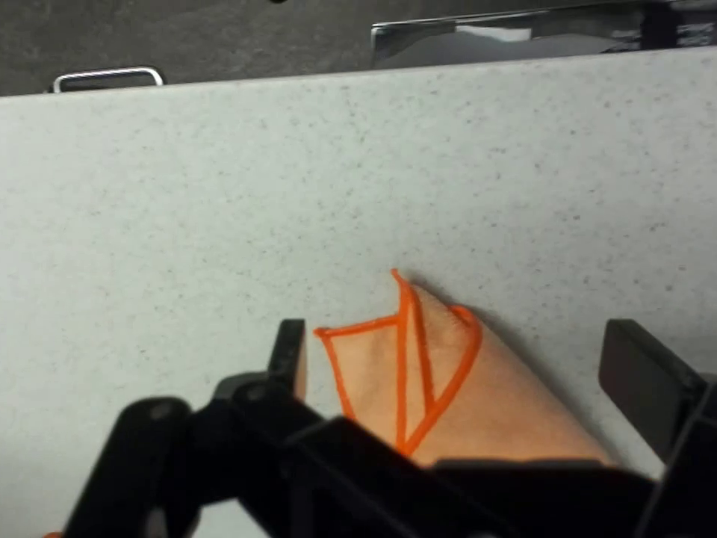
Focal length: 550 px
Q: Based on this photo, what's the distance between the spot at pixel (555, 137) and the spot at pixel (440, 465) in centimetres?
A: 18.9
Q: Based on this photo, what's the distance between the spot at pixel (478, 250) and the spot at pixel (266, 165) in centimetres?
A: 12.0
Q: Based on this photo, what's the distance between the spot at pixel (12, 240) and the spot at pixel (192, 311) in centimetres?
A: 14.3
